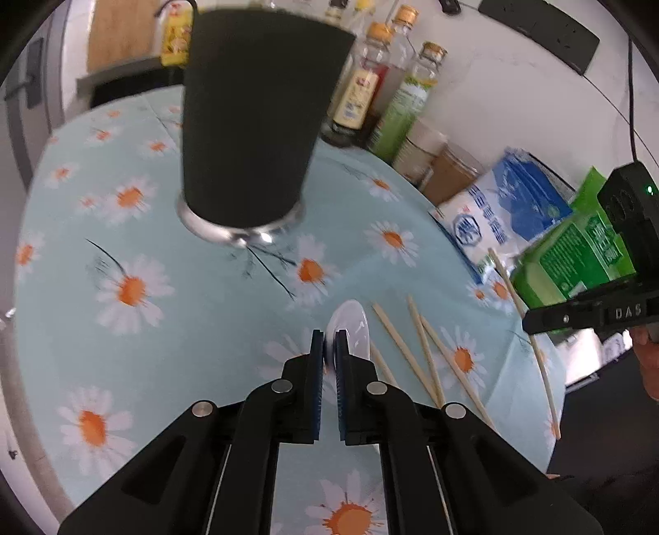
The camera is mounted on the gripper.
Quick one: depth of pixel (x=172, y=123)? Report lengths in centimetres. Roughly is fine. Just the number. 27
Give me the direct distance from pixel (x=418, y=124) to pixel (x=548, y=252). Report lengths in centimetres. Roughly is fine. Just the number. 24
What's the range from the camera to pixel (x=524, y=188)? Report lengths in centimetres. Roughly is fine. Just the number. 23
